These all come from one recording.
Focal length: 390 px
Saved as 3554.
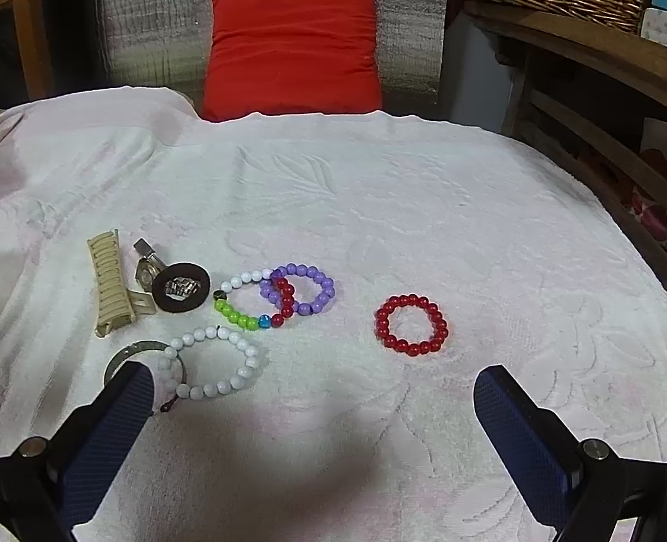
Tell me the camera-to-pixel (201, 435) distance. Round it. about 0.22 m
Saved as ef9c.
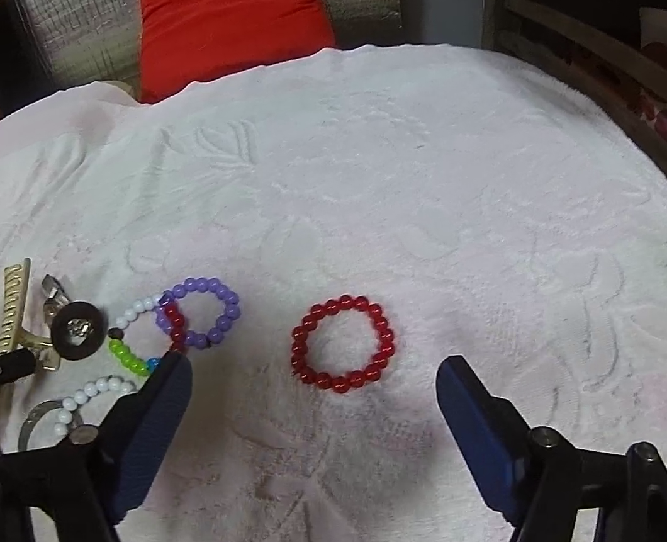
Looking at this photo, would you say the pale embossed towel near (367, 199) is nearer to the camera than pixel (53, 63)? yes
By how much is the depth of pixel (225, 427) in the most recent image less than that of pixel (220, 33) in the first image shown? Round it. 0.60 m
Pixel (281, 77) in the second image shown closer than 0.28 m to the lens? no
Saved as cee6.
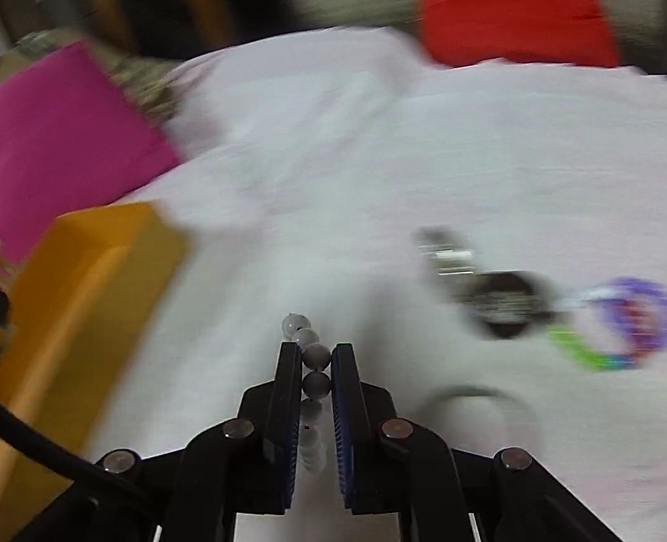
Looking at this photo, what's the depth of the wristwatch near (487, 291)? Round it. about 0.22 m
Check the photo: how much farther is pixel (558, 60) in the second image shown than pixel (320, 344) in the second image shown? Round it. about 0.45 m
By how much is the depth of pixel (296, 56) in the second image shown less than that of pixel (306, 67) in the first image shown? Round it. 0.12 m
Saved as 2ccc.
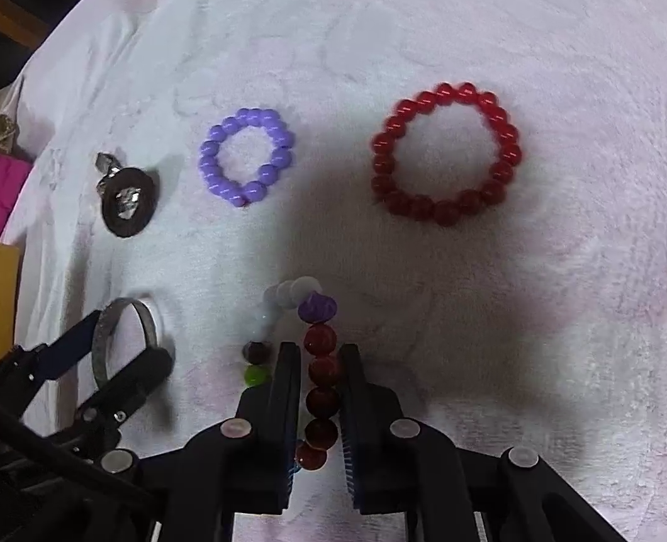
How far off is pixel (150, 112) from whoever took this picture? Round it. about 0.25 m
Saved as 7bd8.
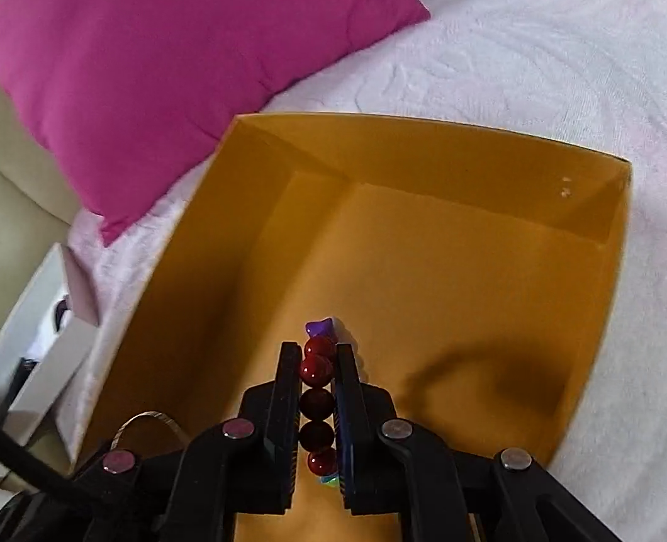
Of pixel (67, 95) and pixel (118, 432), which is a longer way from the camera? pixel (67, 95)
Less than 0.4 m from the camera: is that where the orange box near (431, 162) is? yes
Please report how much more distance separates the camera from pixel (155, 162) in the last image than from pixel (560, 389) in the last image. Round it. about 0.17 m
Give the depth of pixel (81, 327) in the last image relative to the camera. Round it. about 0.29 m
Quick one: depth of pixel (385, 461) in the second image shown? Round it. about 0.17 m
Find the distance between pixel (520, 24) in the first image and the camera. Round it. about 0.56 m
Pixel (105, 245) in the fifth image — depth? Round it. about 0.35 m
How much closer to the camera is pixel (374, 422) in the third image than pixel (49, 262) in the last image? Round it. 0.27 m
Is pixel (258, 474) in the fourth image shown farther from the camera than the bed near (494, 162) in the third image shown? no
